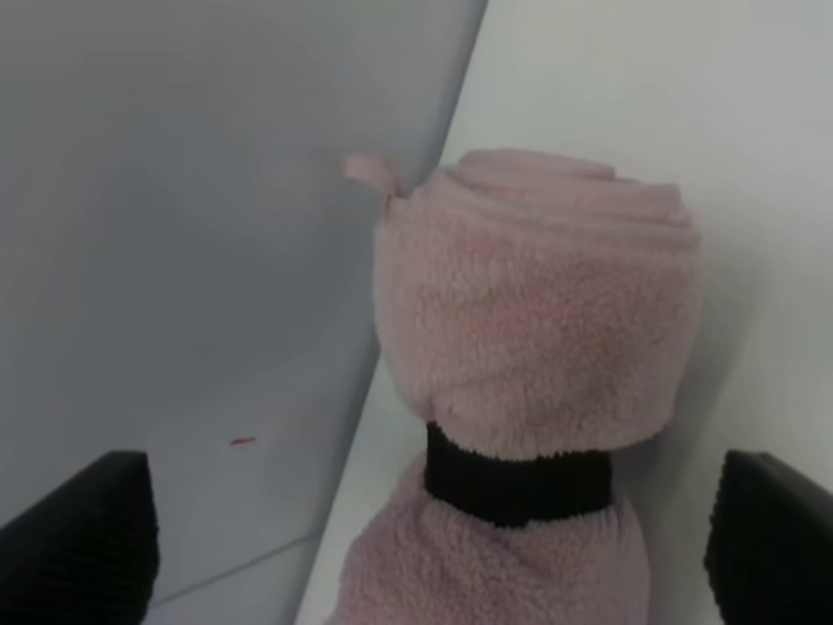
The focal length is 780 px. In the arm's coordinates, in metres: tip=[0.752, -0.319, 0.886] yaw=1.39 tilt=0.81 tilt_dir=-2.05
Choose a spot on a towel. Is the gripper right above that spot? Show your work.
Towel: pixel (534, 326)
Where the gripper would land: (809, 355)
Gap right in the picture ≈ -0.044 m
Gap up in the picture ≈ 0.013 m
Picture right, in the arm's axes = (cos(yaw), sin(yaw)) = (cos(1.39), sin(1.39)) = (0.180, 0.984)
Picture up, in the arm's axes = (-sin(yaw), cos(yaw)) = (-0.984, 0.180)
Move = gap right × picture right + gap up × picture up = -0.044 × (0.180, 0.984) + 0.013 × (-0.984, 0.180) = (-0.021, -0.041) m
New position = tip + move = (0.752, -0.319) + (-0.021, -0.041) = (0.731, -0.360) m
Length of the move = √((-0.021)² + (-0.041)²) = 0.046 m
Lined up (within 0.02 m)? 0.046 ≥ 0.02, so no
